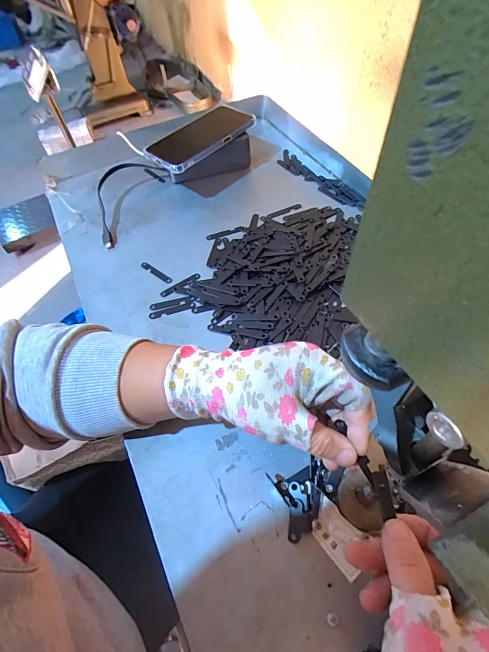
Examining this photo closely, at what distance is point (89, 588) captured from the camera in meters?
0.348

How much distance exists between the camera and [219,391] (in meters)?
0.242

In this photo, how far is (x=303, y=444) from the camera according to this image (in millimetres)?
230

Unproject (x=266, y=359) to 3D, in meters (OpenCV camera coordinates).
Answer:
(0.015, 0.023, 0.239)

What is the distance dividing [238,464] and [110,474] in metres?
0.255

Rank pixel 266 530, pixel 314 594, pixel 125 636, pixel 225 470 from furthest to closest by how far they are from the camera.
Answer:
pixel 125 636
pixel 225 470
pixel 266 530
pixel 314 594

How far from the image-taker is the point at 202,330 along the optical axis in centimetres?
37.7

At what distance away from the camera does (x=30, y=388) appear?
278mm

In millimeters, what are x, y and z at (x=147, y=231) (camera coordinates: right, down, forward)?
(-133, -130, 482)

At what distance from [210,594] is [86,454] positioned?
28.6 cm

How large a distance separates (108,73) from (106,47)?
8.93 inches

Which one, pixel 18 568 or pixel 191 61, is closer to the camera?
pixel 18 568

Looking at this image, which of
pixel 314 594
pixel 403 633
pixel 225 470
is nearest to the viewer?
pixel 403 633

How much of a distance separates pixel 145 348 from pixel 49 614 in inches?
8.05

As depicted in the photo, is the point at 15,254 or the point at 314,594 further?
the point at 15,254

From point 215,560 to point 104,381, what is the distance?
156mm

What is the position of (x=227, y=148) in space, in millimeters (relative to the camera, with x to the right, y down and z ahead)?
(-25, -258, 512)

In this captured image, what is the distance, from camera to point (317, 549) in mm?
258

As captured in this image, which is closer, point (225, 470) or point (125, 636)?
point (225, 470)

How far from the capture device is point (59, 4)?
6.211ft

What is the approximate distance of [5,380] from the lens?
27.6 cm

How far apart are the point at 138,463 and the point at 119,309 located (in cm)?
18.0

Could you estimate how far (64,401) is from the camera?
27.5 centimetres
